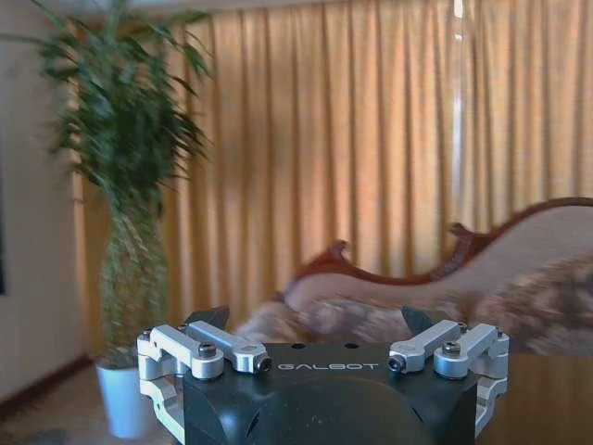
Out of the sofa at x=482, y=297 and the point at x=219, y=160, the one further from the camera is the point at x=219, y=160.
The scene depth at the point at x=548, y=176 is 219 centimeters.
Along the depth axis, the point at x=461, y=95 lies beyond the point at x=456, y=286 by 51 centimeters.
Comparing the point at x=53, y=96 and the point at x=522, y=376, the smaller distance from the camera belongs to the point at x=522, y=376.
From the viewpoint of this photo, the point at x=167, y=233 is 243 centimeters away.
